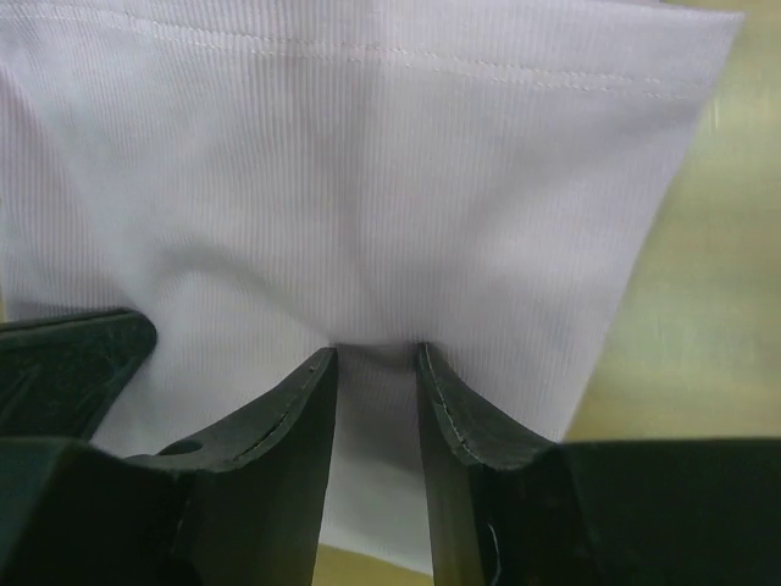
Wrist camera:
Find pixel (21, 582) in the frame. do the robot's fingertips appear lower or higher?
higher
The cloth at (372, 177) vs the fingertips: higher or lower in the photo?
higher
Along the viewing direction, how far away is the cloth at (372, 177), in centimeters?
13.3 centimeters
